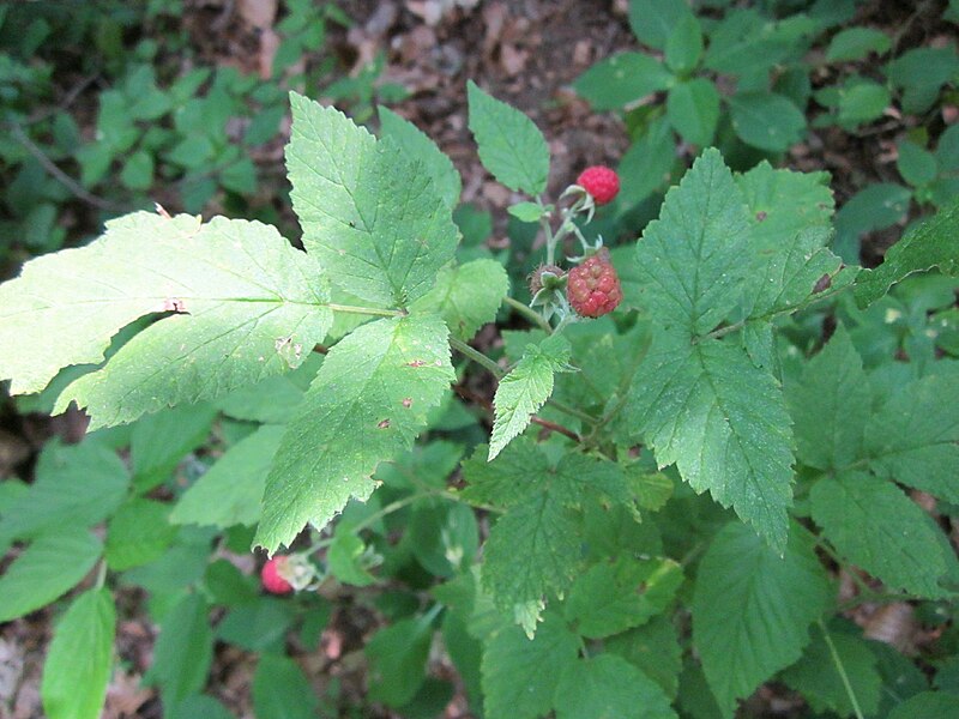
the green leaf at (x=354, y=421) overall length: 0.06 meters
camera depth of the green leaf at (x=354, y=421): 0.21 meters
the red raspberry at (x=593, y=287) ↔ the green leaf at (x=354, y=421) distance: 0.07 meters
